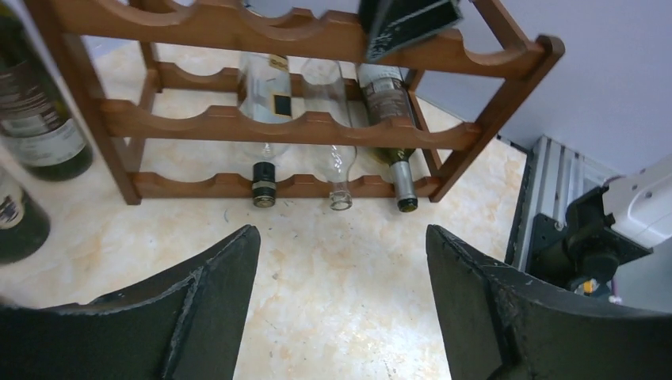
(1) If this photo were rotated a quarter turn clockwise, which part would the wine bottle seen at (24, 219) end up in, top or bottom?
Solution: top
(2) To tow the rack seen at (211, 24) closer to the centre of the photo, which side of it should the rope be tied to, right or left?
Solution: right
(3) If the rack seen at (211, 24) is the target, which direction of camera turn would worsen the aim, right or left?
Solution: right
